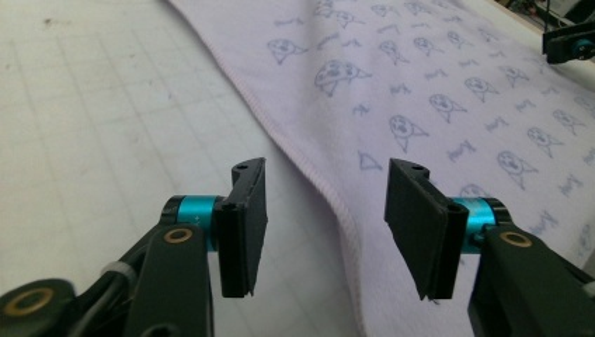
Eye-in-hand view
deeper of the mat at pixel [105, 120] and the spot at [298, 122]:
the spot at [298, 122]
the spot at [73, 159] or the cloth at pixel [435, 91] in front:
the spot at [73, 159]
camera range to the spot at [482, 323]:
68 mm
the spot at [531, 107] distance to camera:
259 mm
